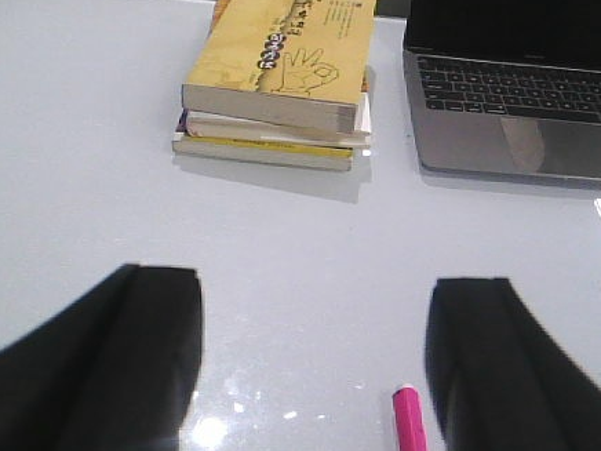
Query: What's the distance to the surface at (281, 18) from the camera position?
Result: 634 millimetres.
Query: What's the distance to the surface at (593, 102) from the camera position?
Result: 676 millimetres.
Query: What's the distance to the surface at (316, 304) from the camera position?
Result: 470 millimetres.
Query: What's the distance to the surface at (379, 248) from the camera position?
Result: 513 millimetres.
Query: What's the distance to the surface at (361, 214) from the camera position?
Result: 539 millimetres.
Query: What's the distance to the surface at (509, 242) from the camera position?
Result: 530 millimetres.
